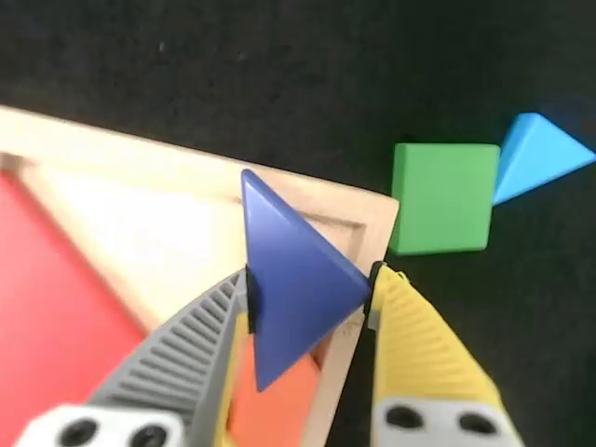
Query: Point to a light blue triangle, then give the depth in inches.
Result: (x=535, y=158), 5.9 inches
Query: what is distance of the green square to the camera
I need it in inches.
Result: 5.5 inches
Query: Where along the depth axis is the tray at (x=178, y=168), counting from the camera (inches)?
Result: 4.5 inches
